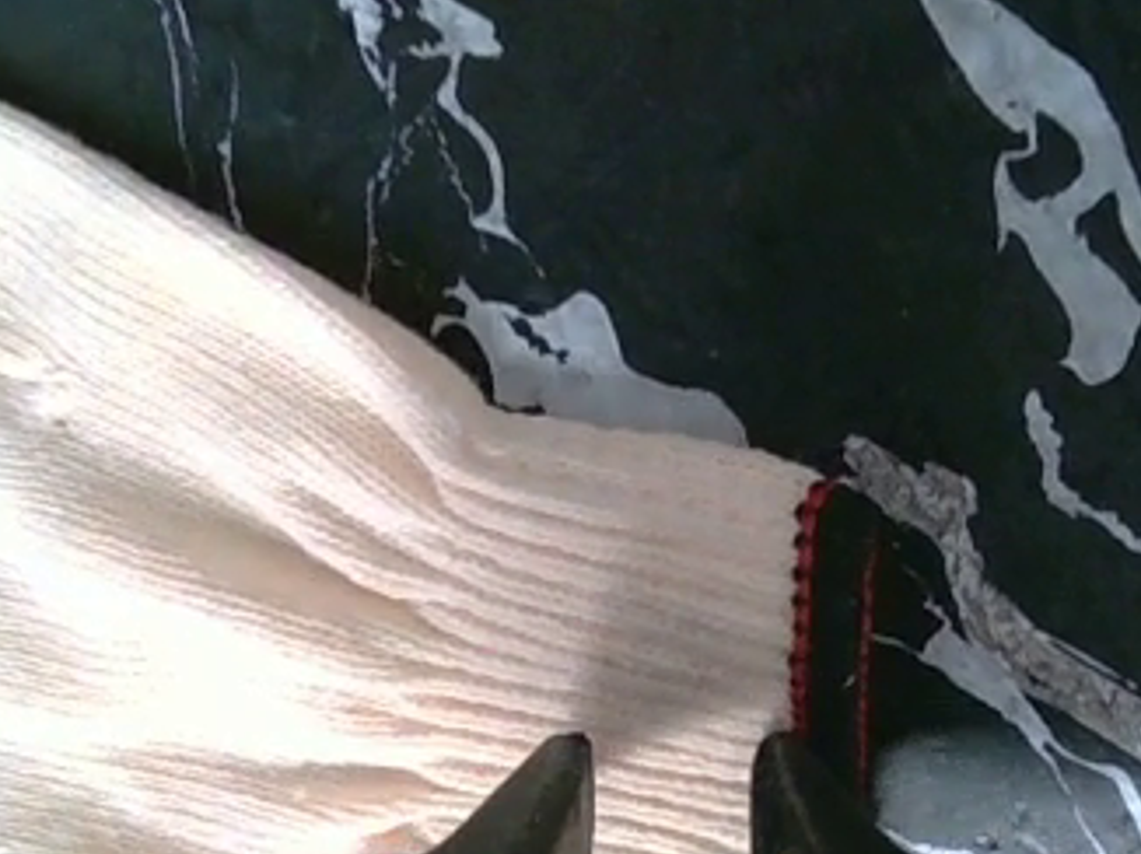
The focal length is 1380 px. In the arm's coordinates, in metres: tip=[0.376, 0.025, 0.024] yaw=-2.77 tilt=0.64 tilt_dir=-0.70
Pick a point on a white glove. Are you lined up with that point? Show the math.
White glove: pixel (113, 621)
Going straight down, the gripper lands at: (694, 740)
Gap right in the picture ≈ -0.073 m
Gap up in the picture ≈ 0.007 m
Picture right, in the arm's axes = (cos(yaw), sin(yaw)) = (cos(-2.77), sin(-2.77)) = (-0.932, -0.363)
Picture up, in the arm's axes = (-sin(yaw), cos(yaw)) = (0.363, -0.932)
Move = gap right × picture right + gap up × picture up = -0.073 × (-0.932, -0.363) + 0.007 × (0.363, -0.932) = (0.071, 0.020) m
Goal = tip + move = (0.376, 0.025) + (0.071, 0.020) = (0.447, 0.045) m
Distance to move = √(0.071² + 0.020²) = 0.074 m
Lined up (within 0.02 m)? 0.074 ≥ 0.02, so no
